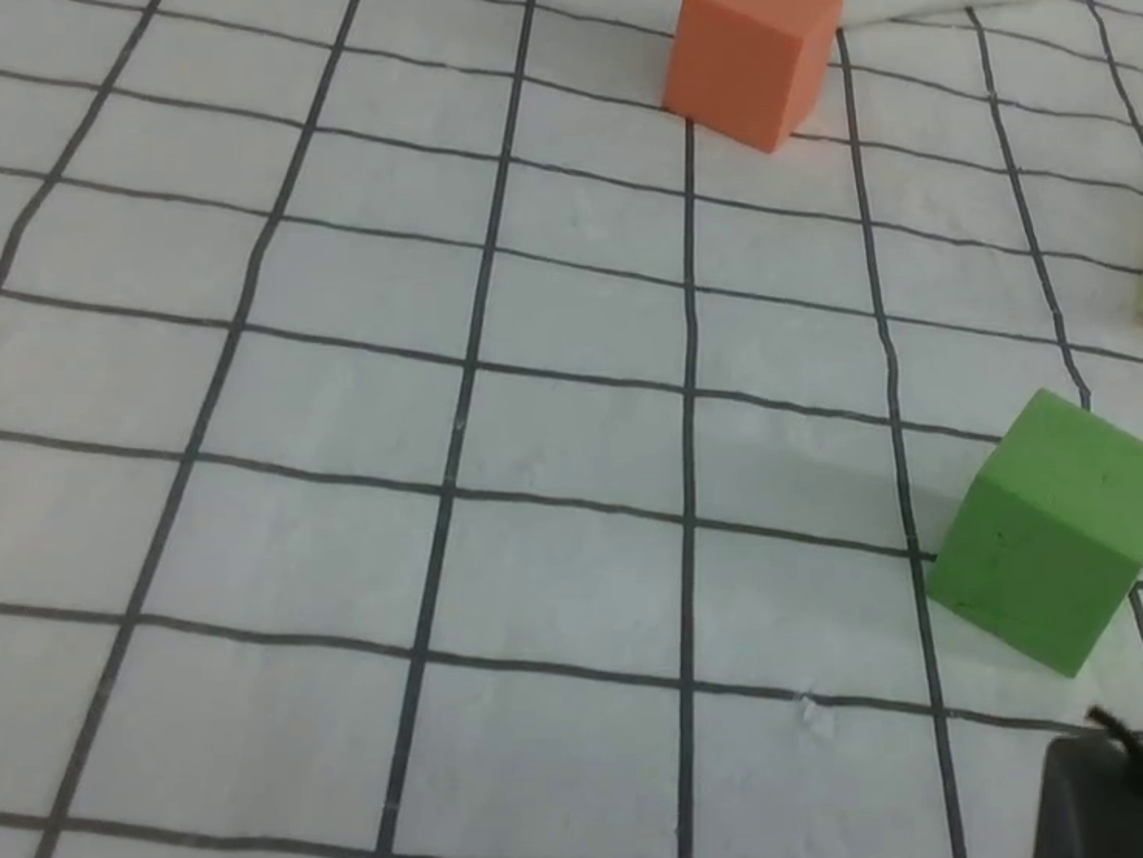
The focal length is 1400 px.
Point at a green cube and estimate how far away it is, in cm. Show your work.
Location: (1058, 529)
Edges: (995, 635), (1115, 426)
Size in pixels = sqrt((1115 - 995)^2 + (635 - 426)^2) = 241 px
Real size: about 4.8 cm
Distance from the camera = focal length * real size / size in pixels = 1400 * 4.8 / 241 = 27.9 cm
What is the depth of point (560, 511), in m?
0.28
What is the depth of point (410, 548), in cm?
26.6
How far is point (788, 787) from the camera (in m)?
0.25
